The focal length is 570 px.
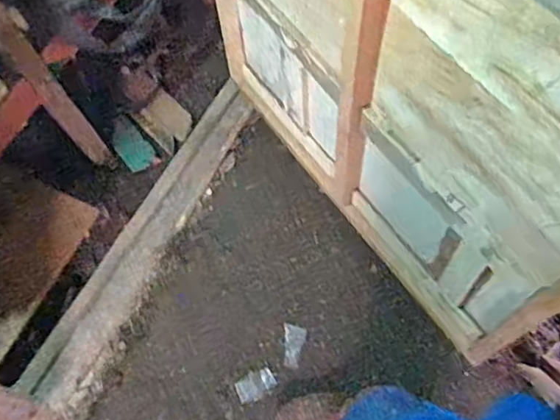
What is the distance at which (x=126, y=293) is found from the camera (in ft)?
5.079

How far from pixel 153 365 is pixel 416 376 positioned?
661mm

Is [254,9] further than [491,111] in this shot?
Yes

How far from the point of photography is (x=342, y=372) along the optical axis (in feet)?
4.713

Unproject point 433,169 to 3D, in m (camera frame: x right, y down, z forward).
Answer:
(0.278, -0.073, 1.040)

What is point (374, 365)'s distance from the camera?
4.753 ft

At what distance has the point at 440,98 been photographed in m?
0.900

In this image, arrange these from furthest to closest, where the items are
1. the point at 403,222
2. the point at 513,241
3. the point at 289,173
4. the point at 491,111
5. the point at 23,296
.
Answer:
the point at 289,173, the point at 23,296, the point at 403,222, the point at 513,241, the point at 491,111

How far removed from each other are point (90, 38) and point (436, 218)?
91.2 centimetres

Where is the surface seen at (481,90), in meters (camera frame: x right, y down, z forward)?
(0.278, -0.165, 0.793)

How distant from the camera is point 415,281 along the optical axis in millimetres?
1386

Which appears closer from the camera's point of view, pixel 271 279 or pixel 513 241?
pixel 513 241

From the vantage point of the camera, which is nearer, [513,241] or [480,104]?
[480,104]

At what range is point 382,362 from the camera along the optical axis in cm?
145.0

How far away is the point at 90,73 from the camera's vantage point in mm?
1642

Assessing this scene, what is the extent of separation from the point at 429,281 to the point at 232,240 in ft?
1.843

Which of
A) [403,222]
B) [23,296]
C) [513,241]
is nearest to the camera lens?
[513,241]

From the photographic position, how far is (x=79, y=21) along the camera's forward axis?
1.353 meters

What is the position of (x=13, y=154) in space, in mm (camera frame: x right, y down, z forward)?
(-628, -132, 1354)

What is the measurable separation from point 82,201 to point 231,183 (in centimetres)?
41.7

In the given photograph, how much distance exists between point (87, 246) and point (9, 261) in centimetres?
20.0

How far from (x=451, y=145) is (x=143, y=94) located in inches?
42.44

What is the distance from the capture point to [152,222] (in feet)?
5.334
